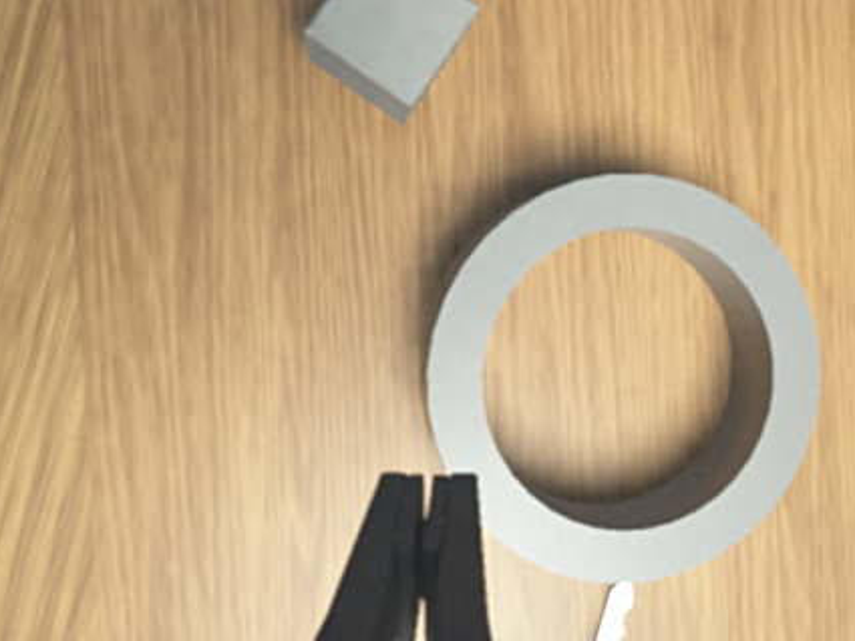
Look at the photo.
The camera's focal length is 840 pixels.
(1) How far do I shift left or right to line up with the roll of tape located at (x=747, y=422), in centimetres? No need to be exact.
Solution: 8 to the right
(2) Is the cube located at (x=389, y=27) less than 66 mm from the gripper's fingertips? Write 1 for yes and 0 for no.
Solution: 0
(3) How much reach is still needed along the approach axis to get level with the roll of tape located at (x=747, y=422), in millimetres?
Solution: 98
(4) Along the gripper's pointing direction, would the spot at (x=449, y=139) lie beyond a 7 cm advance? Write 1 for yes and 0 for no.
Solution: 1
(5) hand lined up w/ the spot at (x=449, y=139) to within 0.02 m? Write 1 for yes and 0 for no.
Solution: 0
